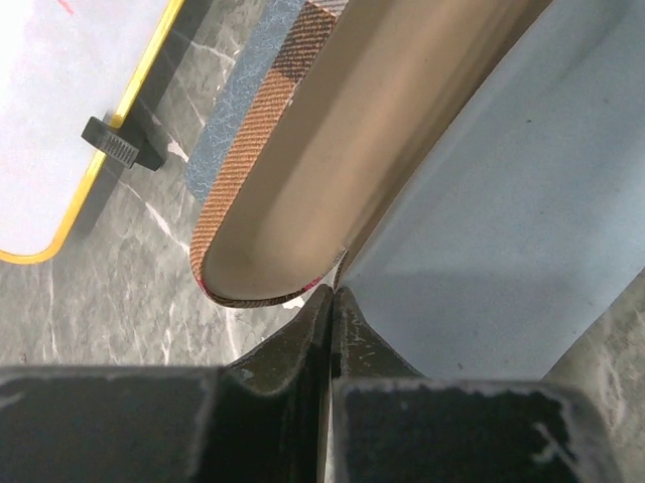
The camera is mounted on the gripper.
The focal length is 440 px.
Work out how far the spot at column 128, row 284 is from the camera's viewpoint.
274 mm

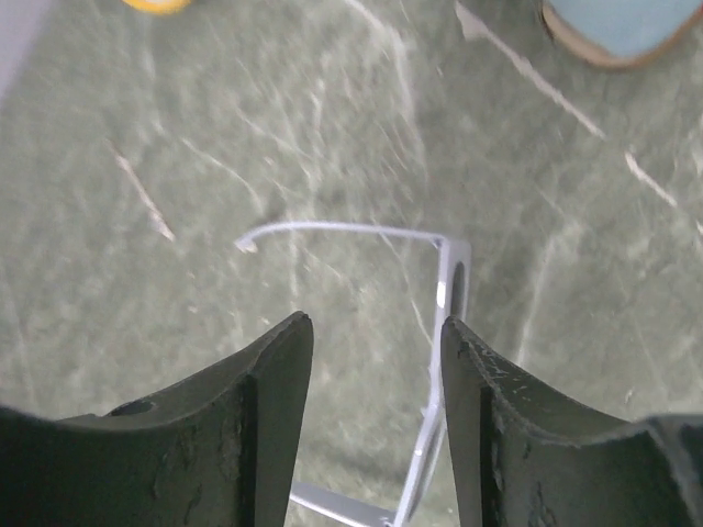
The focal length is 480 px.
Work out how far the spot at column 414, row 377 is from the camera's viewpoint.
250 mm

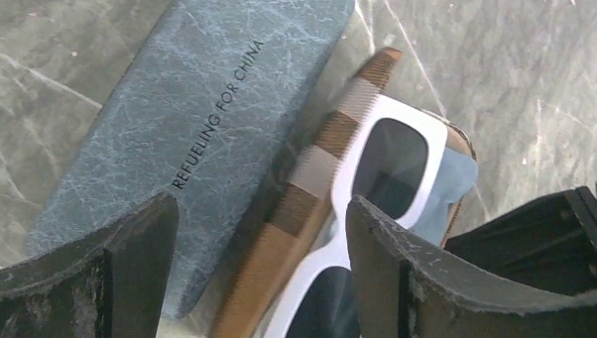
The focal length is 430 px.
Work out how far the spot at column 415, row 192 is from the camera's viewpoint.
200 mm

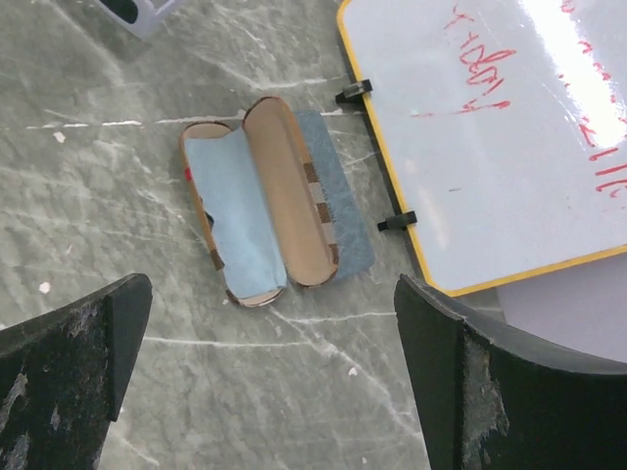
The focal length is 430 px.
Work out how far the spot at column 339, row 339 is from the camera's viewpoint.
401 mm

